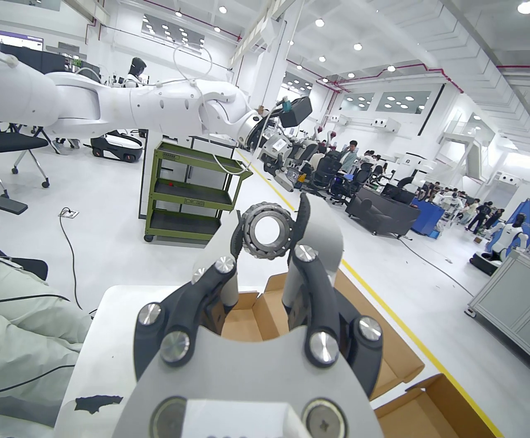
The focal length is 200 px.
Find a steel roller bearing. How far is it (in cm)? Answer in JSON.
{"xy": [262, 210], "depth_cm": 12.1}
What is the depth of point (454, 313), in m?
1.788
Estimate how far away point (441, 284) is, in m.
2.215
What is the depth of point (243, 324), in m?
0.538
